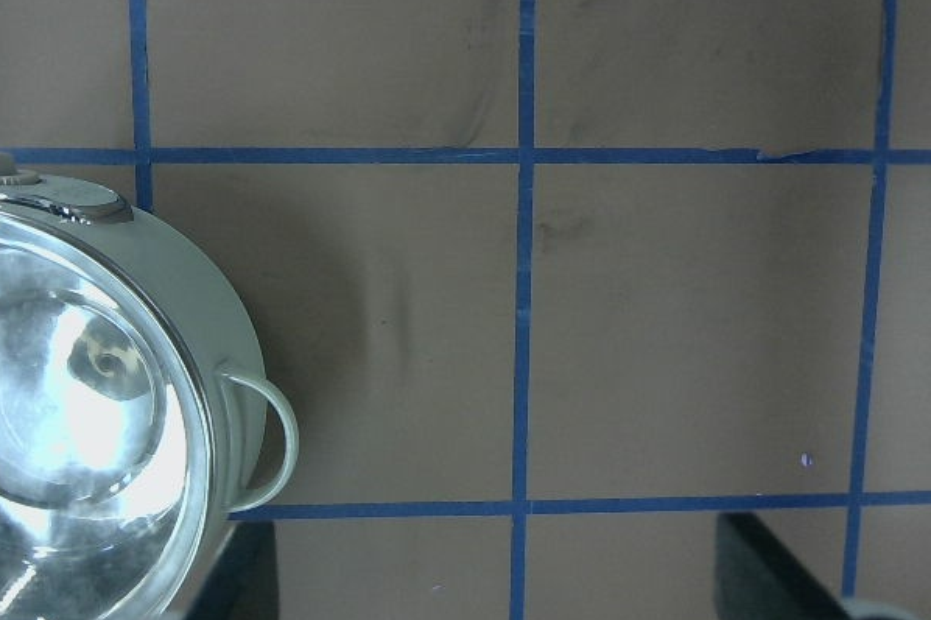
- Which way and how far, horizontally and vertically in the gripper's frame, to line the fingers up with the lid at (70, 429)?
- Move 22.7 centimetres left and 6.2 centimetres down.
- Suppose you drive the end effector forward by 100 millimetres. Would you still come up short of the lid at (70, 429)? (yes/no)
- Yes.
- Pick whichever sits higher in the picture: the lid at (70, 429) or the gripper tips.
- The lid at (70, 429) is higher in the picture.
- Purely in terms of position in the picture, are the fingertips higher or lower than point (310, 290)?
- In the picture, the fingertips appear lower than point (310, 290).
